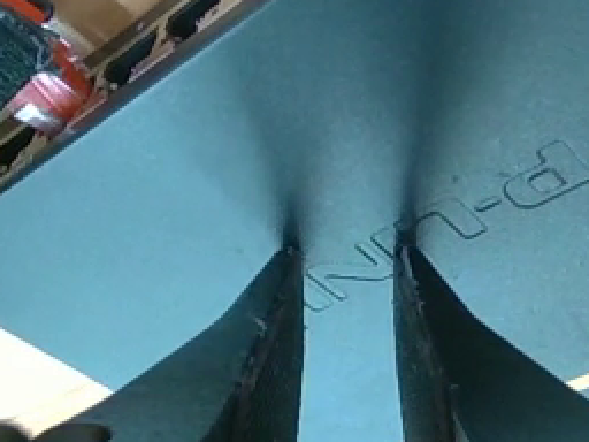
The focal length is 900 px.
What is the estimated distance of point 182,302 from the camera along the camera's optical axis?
15.8 centimetres

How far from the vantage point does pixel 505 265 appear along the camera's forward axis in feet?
0.473

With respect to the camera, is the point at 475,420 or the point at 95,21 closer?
the point at 475,420

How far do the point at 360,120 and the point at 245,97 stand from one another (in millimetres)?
16

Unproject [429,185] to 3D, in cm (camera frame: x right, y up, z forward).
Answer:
(2.0, 0.5, 13.2)

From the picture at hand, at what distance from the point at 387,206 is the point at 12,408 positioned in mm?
144

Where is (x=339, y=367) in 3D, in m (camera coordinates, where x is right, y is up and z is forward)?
(0.009, -0.027, 0.168)

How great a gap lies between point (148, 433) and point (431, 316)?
0.045m

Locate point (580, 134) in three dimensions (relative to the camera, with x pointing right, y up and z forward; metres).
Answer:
(0.040, 0.012, 0.122)

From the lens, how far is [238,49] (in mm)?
117

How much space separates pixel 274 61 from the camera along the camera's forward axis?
11.8cm

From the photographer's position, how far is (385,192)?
134mm

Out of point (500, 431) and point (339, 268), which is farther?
point (339, 268)

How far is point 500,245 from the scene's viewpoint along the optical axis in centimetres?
14.1

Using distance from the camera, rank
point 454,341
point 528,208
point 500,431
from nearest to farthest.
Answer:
point 500,431
point 454,341
point 528,208

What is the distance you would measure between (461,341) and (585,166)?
4.0cm

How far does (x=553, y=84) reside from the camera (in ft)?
0.381

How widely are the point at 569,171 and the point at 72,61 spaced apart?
76mm

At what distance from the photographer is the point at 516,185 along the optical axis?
0.130m

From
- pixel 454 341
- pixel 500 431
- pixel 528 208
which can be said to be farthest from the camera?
pixel 528 208

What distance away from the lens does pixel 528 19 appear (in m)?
0.109

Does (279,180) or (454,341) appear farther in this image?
(279,180)

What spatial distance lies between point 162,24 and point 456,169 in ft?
0.159
